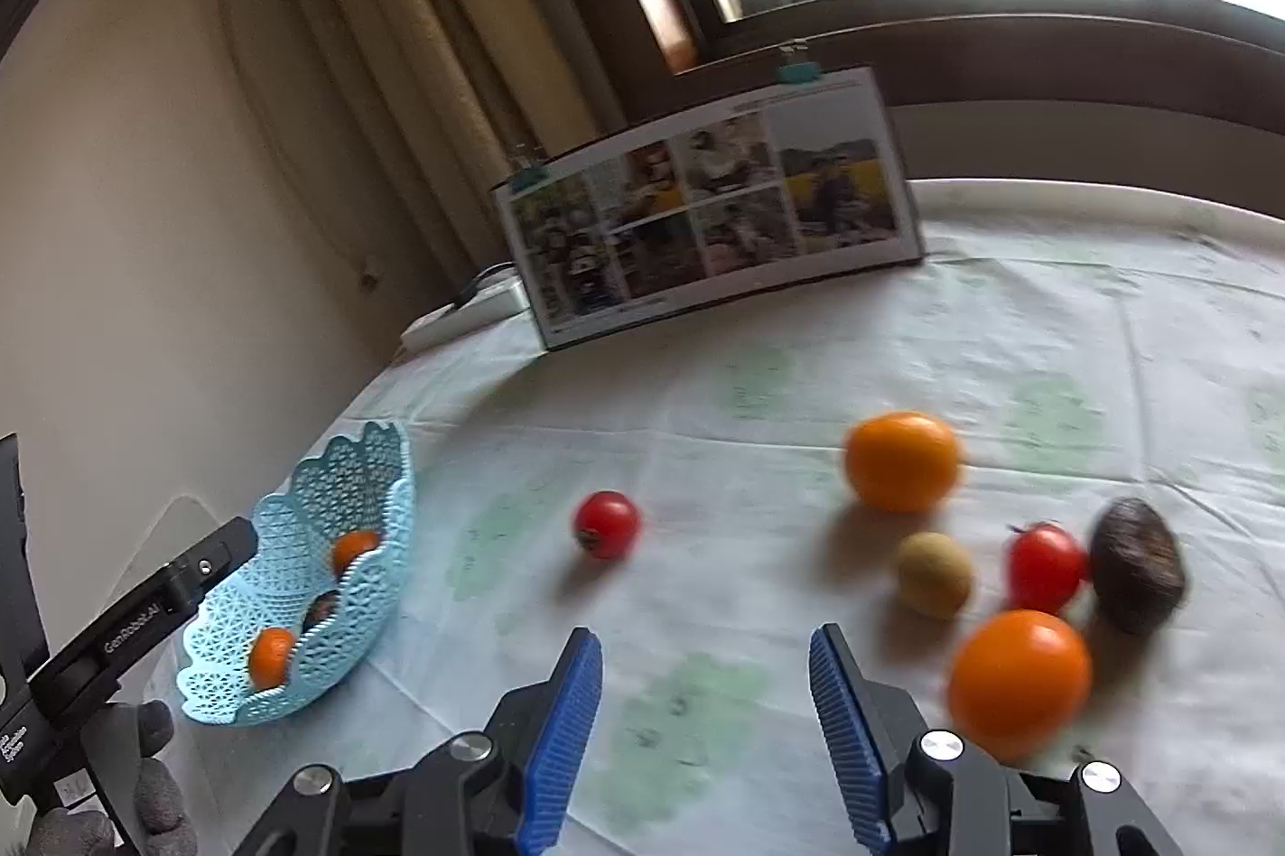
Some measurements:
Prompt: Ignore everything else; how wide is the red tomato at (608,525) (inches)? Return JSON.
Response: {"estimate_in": 1.1}

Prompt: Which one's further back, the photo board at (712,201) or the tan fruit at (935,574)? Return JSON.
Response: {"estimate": "photo board"}

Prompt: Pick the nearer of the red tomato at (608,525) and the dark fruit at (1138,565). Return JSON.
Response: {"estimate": "dark fruit"}

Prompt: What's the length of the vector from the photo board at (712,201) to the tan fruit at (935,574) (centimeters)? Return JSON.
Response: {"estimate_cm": 29.6}

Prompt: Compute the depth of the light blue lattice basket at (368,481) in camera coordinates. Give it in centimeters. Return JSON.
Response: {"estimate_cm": 31.7}

